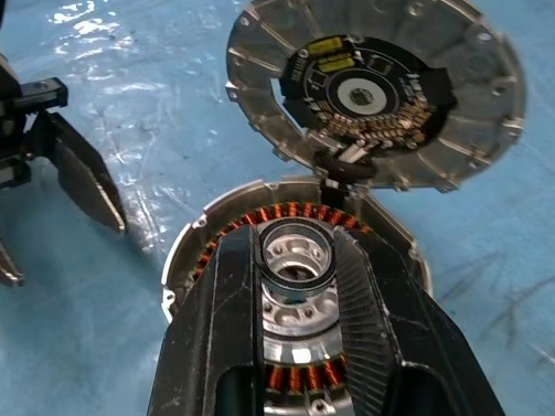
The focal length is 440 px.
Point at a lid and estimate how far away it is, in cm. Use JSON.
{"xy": [401, 86], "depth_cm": 13.2}
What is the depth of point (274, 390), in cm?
13.6
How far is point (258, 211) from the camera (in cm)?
18.1
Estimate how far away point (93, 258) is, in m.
0.217
